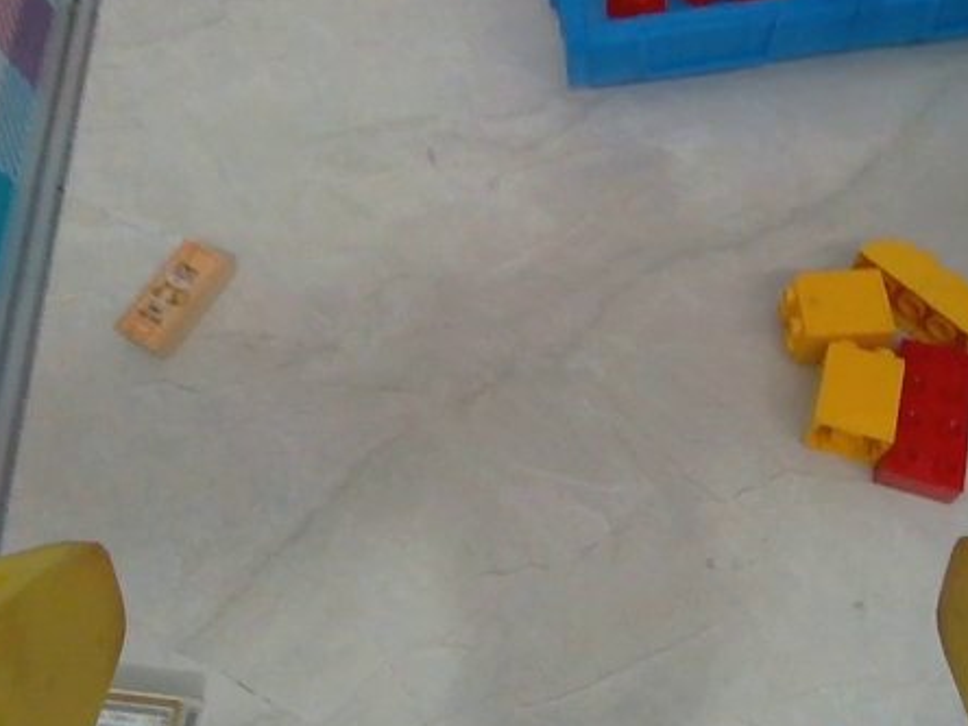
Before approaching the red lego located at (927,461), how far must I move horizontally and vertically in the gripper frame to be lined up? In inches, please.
In the gripper frame, pointing the fingers straight at the red lego located at (927,461) calls for a shift of 6.6 inches to the right and 6.1 inches down.

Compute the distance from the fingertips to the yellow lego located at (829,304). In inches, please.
It measures 12.5 inches.

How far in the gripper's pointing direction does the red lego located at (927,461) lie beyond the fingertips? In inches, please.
The red lego located at (927,461): 8.3 inches.

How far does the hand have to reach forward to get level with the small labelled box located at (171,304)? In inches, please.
About 12.6 inches along the axis.

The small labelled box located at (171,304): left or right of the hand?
For the small labelled box located at (171,304), it's left.

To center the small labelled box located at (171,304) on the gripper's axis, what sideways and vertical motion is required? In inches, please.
To line the gripper up with the small labelled box located at (171,304) in its own frame, it should move 7.1 inches to the left and 5.5 inches down.

